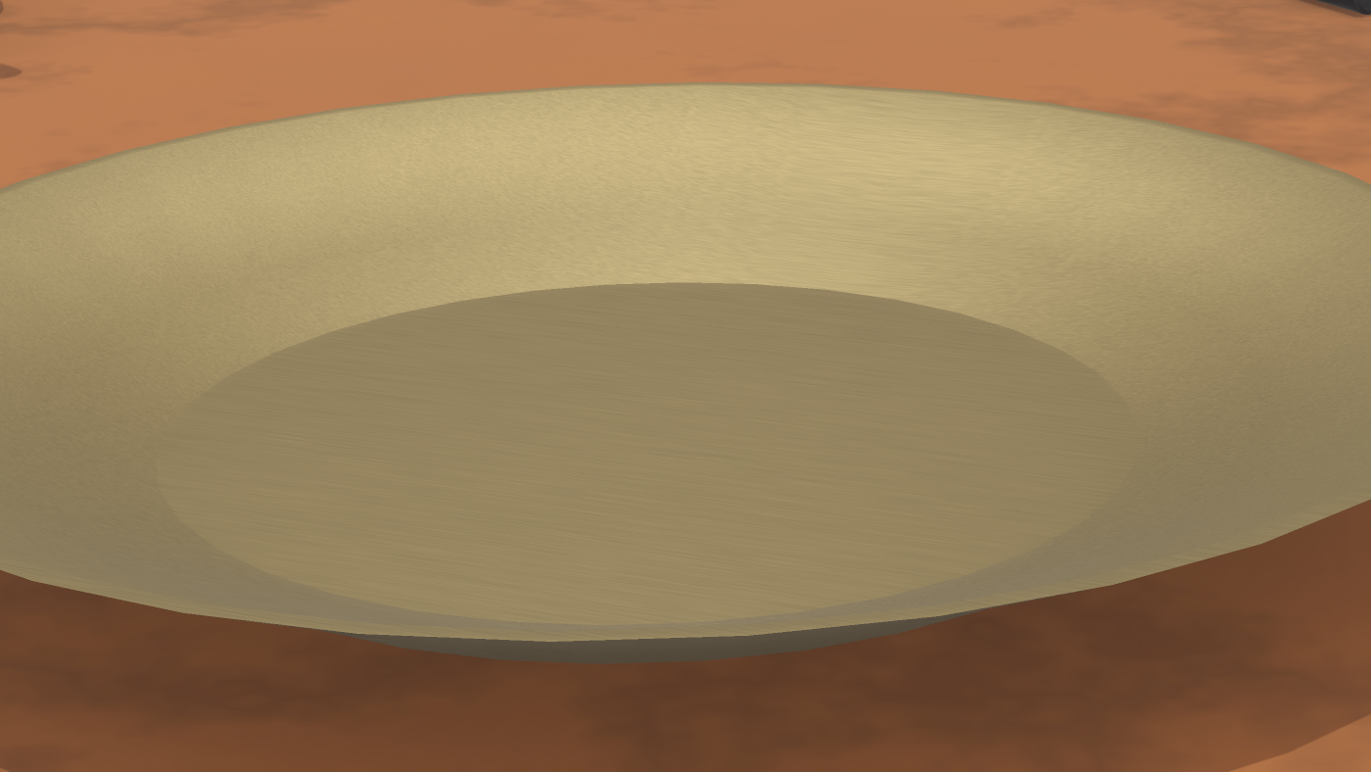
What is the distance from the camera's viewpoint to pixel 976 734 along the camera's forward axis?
39.9 centimetres

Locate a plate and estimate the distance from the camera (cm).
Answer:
(672, 364), 51.7 cm

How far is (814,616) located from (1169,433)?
8.4cm

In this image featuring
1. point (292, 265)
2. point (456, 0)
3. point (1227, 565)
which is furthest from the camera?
point (456, 0)

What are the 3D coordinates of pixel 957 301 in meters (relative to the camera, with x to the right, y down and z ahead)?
(0.044, -0.014, 0.541)

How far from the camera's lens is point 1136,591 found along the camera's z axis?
1.440 feet

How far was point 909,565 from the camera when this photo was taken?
438 mm

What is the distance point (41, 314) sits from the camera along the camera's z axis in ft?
1.692

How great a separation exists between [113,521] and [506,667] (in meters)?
0.065

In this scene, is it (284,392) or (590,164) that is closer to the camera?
(284,392)

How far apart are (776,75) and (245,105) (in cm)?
11.1

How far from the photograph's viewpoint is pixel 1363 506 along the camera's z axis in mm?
465

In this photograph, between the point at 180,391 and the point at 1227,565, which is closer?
the point at 1227,565

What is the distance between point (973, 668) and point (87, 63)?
37.0 centimetres

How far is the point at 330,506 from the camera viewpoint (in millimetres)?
464

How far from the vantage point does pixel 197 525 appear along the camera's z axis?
458 millimetres

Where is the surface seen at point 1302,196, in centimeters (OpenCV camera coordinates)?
(9.8, -3.0, 53.0)

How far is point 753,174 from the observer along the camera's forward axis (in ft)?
1.897
